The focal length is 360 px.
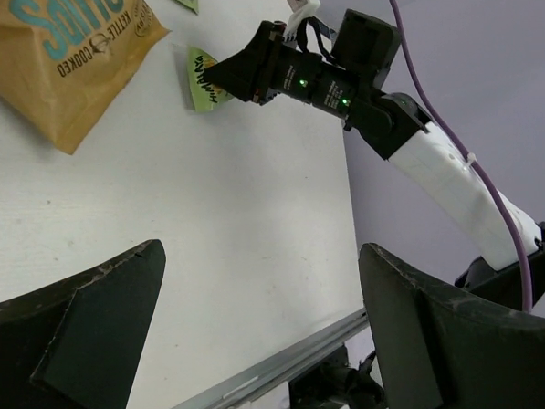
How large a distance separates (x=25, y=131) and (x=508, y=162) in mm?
812

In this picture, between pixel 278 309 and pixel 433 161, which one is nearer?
pixel 433 161

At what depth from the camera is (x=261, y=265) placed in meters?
0.576

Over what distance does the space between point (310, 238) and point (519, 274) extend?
375mm

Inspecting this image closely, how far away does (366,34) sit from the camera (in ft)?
1.318

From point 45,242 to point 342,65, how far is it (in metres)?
0.370

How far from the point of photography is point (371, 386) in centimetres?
57.3

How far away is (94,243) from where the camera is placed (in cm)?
37.3

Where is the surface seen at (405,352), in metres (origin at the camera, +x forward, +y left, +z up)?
(0.096, -0.036, -0.040)

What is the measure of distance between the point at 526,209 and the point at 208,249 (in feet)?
2.072

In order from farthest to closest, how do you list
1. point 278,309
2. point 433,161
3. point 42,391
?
point 278,309
point 433,161
point 42,391

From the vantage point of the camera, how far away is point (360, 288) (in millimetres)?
843

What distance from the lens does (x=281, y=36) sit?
425 millimetres

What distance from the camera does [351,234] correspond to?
84.4 cm

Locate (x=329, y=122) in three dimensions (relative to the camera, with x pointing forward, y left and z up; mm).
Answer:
(827, -130, 188)

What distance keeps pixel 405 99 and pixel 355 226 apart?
52.8cm

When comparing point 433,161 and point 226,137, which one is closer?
point 433,161

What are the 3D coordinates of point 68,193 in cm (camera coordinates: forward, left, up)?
(35.9, 20.5, 1.1)

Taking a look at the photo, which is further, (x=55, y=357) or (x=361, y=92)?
(x=361, y=92)

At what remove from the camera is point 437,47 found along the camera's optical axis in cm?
80.2

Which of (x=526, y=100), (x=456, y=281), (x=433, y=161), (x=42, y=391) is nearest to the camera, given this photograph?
(x=42, y=391)

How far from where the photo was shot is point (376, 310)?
0.124 metres

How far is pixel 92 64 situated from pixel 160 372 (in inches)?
13.48
